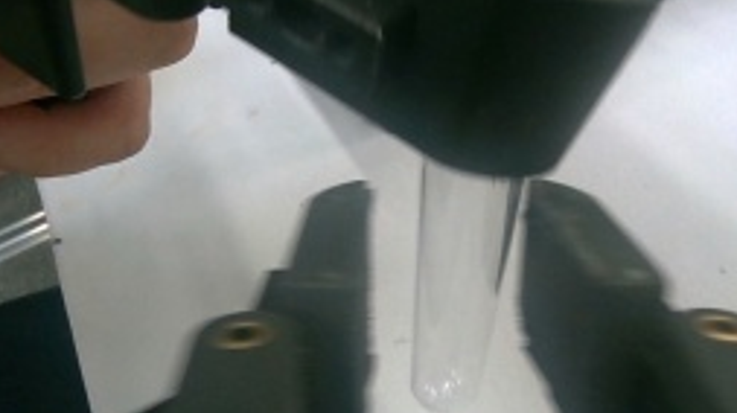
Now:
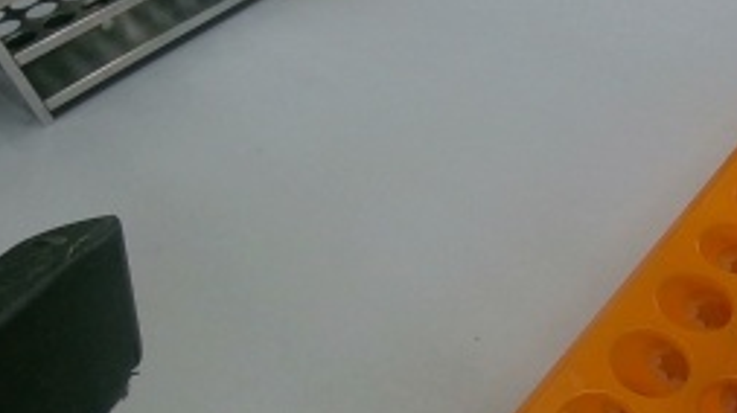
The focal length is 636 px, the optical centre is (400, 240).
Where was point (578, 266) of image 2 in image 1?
out of view
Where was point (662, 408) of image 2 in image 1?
out of view
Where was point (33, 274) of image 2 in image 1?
on the gripper
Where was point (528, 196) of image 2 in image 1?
out of view
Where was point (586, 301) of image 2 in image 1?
out of view
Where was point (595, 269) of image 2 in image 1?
out of view
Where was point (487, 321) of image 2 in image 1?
out of view
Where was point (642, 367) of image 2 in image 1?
out of view
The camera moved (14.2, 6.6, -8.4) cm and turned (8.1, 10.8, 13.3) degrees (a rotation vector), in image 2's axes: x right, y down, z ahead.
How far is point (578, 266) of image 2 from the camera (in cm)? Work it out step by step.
In image 1: out of view, so can't triangulate
Estimated depth ≈ 23.5 cm
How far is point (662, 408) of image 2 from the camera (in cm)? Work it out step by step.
In image 1: out of view, so can't triangulate
Estimated depth ≈ 14.2 cm
